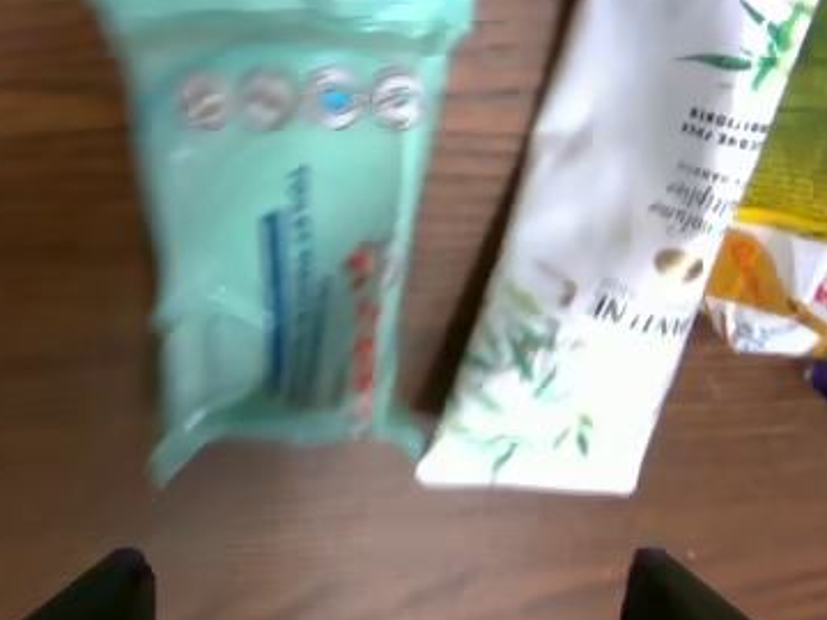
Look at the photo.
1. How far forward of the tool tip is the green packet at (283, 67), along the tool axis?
112 mm
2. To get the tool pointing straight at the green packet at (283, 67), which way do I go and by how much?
21 mm left, 50 mm up
